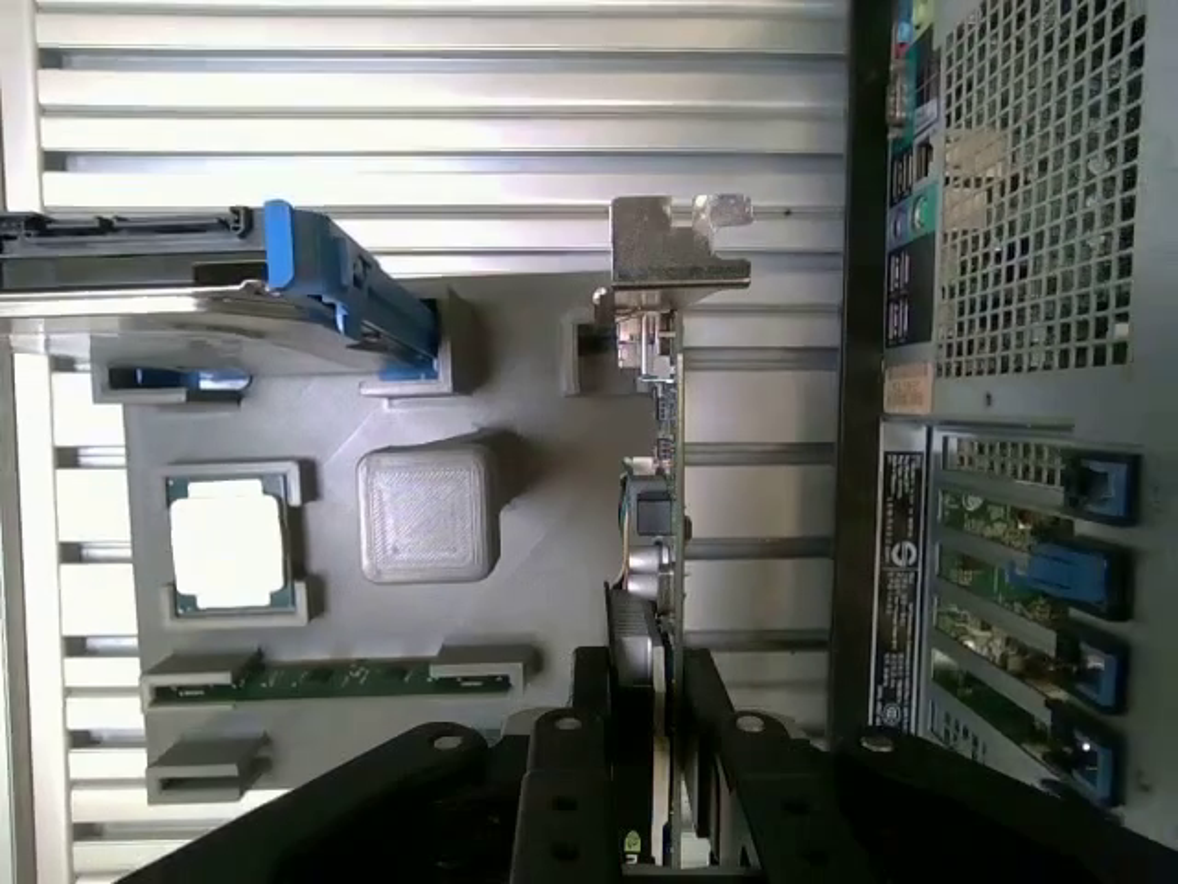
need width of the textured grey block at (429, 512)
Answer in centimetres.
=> 3.0 centimetres
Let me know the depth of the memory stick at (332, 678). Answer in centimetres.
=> 28.4 centimetres
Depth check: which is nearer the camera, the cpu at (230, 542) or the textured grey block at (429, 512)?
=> The textured grey block
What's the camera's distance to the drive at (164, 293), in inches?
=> 5.4 inches
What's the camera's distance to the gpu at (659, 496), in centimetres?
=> 14.7 centimetres
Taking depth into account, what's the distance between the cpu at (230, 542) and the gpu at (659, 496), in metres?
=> 0.203 metres
